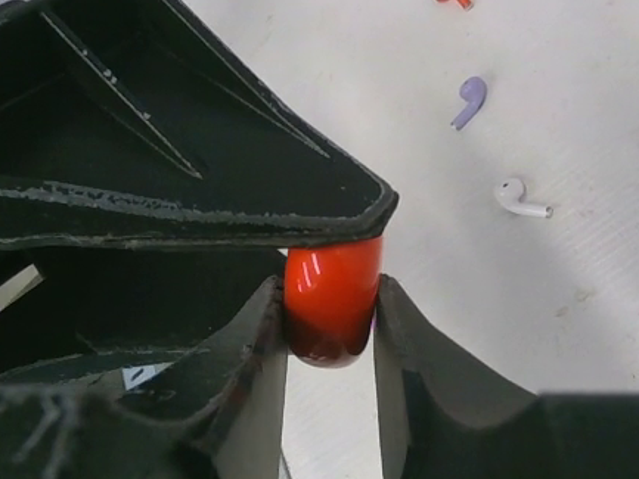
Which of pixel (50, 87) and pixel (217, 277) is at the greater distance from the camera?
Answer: Pixel (217, 277)
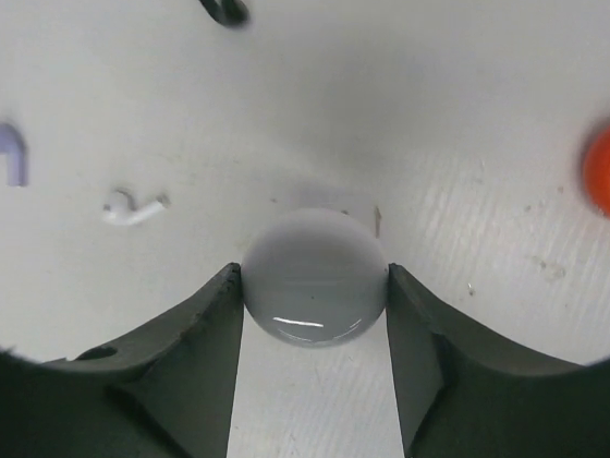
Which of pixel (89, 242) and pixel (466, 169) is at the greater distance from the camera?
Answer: Pixel (89, 242)
